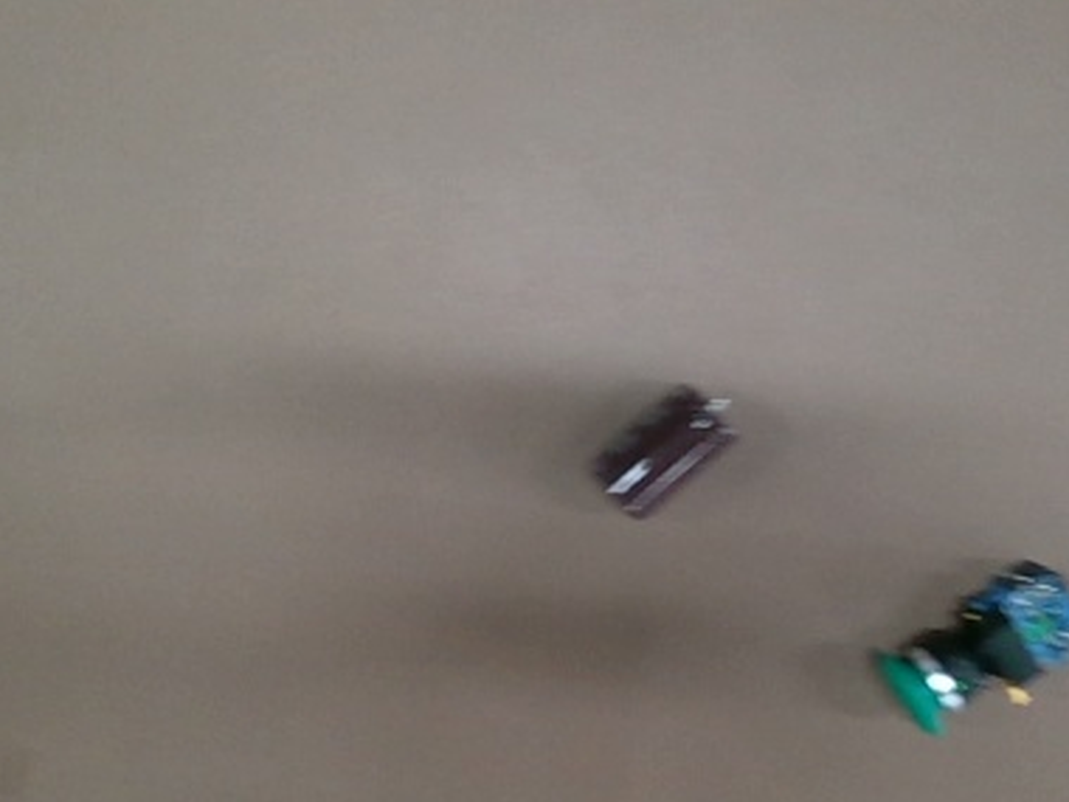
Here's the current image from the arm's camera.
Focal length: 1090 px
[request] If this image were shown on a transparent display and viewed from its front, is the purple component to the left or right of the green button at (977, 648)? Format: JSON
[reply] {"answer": "left"}
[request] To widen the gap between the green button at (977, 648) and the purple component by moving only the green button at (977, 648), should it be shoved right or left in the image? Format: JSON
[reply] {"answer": "right"}
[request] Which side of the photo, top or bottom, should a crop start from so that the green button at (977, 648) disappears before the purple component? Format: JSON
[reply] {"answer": "bottom"}
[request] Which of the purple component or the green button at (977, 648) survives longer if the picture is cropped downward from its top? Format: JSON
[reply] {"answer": "the green button"}
